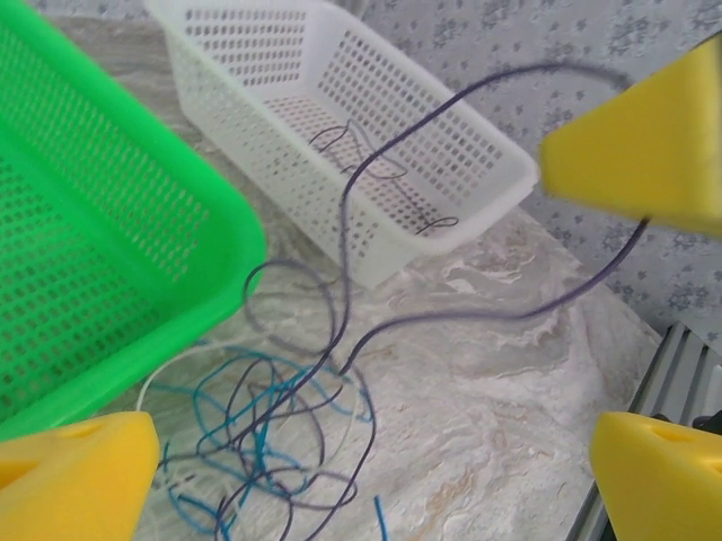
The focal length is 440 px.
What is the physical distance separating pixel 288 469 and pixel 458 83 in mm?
634

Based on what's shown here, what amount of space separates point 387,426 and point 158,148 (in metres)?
0.24

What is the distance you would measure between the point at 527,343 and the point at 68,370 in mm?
388

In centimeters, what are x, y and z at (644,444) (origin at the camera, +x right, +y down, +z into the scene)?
(4.9, 3.0, 7.6)

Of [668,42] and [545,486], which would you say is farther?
[668,42]

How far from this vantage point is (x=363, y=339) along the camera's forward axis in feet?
1.20

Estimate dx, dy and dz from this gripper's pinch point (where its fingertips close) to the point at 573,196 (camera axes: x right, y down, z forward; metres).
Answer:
(0.049, -0.053, 0.013)

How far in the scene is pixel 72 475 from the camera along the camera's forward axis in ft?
0.23

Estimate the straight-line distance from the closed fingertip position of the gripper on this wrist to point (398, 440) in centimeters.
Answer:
24.5

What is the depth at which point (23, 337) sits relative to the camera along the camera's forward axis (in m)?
0.26

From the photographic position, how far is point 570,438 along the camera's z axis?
0.39 m

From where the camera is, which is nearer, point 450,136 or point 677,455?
point 677,455

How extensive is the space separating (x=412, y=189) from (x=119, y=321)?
34.9cm

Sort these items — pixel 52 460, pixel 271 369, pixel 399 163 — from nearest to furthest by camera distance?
pixel 52 460, pixel 271 369, pixel 399 163

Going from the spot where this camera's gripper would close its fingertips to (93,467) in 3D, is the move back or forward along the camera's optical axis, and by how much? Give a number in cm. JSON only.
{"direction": "back", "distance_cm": 1.9}

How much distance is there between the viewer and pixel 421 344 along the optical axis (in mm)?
388

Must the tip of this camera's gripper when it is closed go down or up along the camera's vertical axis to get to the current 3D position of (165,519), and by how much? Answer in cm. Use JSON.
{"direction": "down", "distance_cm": 9.8}

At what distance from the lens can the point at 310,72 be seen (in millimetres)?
567

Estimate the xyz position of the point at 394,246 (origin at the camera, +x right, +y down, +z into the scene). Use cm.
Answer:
(2.0, -1.8, 32.1)

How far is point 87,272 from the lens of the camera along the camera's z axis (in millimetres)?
300

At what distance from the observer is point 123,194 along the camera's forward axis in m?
0.30

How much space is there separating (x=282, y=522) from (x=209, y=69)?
1.061 feet

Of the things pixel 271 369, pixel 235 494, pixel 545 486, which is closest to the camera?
pixel 235 494

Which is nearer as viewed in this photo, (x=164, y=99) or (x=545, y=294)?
(x=164, y=99)

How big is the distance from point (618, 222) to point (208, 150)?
54.3 cm

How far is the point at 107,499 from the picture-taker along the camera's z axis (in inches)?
3.09

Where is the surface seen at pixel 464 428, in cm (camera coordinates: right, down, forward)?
(7.8, 12.5, 35.0)
